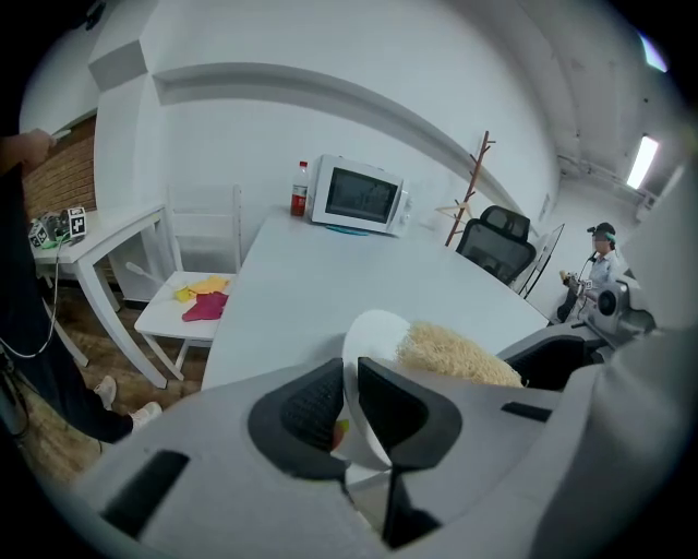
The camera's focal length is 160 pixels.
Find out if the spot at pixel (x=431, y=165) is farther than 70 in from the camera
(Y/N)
N

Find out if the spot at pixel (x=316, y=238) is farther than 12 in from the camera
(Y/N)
Y

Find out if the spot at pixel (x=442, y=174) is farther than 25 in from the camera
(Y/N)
Y

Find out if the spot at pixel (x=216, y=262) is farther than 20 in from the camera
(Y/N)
Y

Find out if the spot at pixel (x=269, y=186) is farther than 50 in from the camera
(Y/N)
N

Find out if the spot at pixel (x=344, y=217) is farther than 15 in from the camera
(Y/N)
Y

